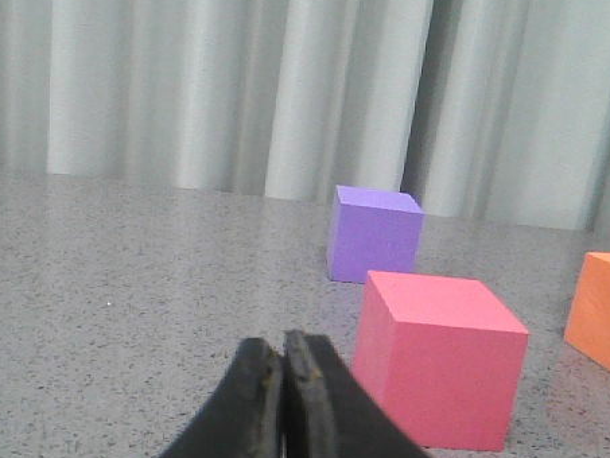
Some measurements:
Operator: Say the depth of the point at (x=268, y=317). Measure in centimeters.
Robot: In this image, the depth of the point at (x=268, y=317) is roughly 41.5 centimeters.
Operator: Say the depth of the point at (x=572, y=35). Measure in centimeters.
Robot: In this image, the depth of the point at (x=572, y=35) is roughly 70.7 centimeters.
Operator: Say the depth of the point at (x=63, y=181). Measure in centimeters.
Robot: In this image, the depth of the point at (x=63, y=181) is roughly 66.6 centimeters.
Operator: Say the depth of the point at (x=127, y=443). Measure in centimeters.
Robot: In this image, the depth of the point at (x=127, y=443) is roughly 27.5 centimeters.
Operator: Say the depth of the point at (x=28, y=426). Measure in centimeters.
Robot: In this image, the depth of the point at (x=28, y=426) is roughly 27.7 centimeters.
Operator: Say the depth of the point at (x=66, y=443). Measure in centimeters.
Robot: In this image, the depth of the point at (x=66, y=443) is roughly 27.0 centimeters.
